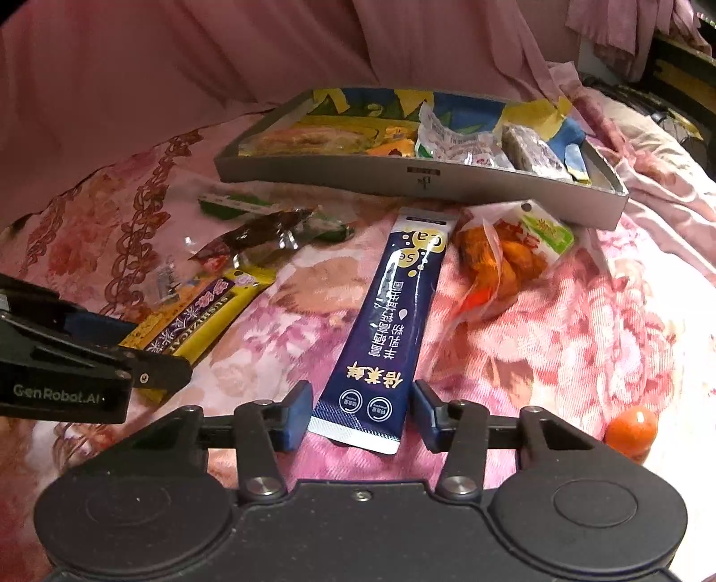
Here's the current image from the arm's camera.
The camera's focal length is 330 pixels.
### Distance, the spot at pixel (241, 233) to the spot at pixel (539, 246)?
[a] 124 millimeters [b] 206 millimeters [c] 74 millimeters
b

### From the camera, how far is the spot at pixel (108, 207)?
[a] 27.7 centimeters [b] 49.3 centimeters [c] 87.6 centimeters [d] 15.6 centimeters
a

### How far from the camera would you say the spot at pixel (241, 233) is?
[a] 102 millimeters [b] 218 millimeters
b

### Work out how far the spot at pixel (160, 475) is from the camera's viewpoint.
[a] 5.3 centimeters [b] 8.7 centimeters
a

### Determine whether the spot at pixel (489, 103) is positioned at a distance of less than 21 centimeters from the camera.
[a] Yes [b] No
b

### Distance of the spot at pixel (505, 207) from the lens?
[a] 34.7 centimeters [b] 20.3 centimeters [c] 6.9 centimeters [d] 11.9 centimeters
b

